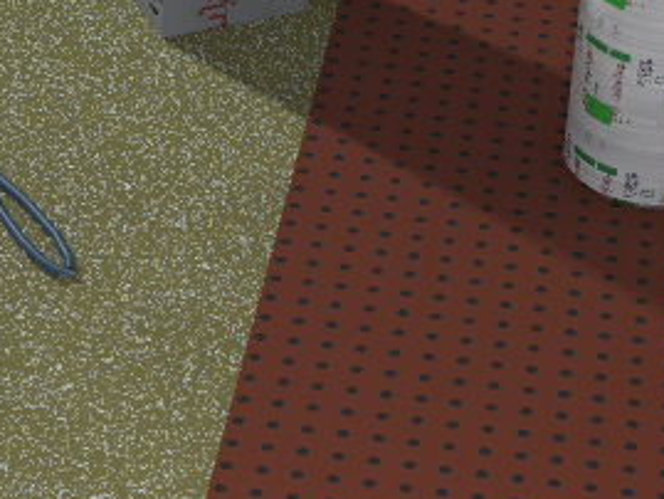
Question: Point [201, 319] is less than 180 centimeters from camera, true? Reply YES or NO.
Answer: YES

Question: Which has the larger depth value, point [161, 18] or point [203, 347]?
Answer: Point [161, 18] is further.

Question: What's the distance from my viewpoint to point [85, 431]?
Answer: Roughly 94.7 centimeters.

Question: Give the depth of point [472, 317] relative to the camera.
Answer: About 100.8 centimeters from the camera.

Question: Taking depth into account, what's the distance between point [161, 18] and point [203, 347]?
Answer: roughly 22.1 centimeters

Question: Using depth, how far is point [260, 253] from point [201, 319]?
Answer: Around 4.9 centimeters.

